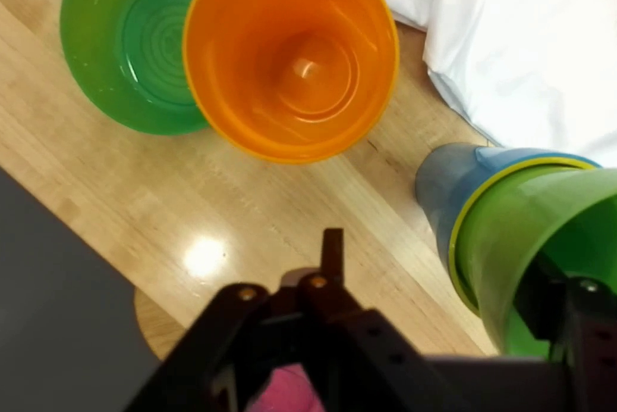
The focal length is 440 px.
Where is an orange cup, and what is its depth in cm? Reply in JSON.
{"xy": [290, 55], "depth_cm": 31.5}
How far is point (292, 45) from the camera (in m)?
0.31
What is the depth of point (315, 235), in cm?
35.7
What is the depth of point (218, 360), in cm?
8.9
